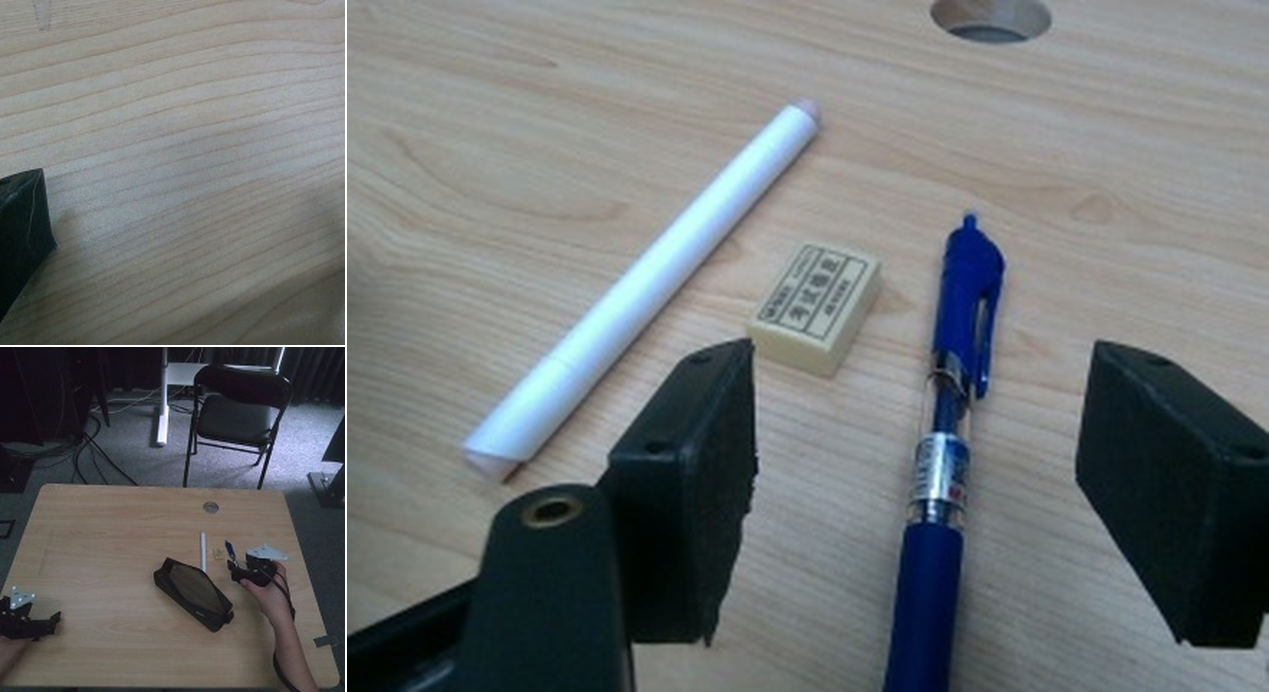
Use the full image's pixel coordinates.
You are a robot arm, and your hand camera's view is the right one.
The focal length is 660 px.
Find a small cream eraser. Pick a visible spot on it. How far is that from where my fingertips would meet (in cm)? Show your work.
Where the fingertips would meet: at (905, 400), depth ≈ 11.2 cm
Small cream eraser: at (814, 312), depth ≈ 15.6 cm
Forward = object depth − fingertip depth = 15.6 − 11.2 = 4.4 cm
Right of the fingertips ≈ -1.8 cm
Down from the fingertips ≈ -1.8 cm
Straight-line distance = √(forward² + right² + down²) = √(4.4² + (-1.8)² + (-1.8)²) = 5.1 cm
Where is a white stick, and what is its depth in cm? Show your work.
Pixel: (653, 288)
Edges: (629, 270), (666, 302)
Apparent size = √((666 − 629)² + (302 − 270)²) = 49 px
True size ≈ 1.2 cm
Depth = focal length × true size ÷ apparent size = 660 × 1.2 ÷ 49 = 16.2 cm
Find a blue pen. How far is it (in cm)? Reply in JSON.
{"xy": [940, 467], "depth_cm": 13.4}
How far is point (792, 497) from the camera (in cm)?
14.2
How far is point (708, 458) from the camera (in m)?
0.075
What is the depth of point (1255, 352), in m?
0.165
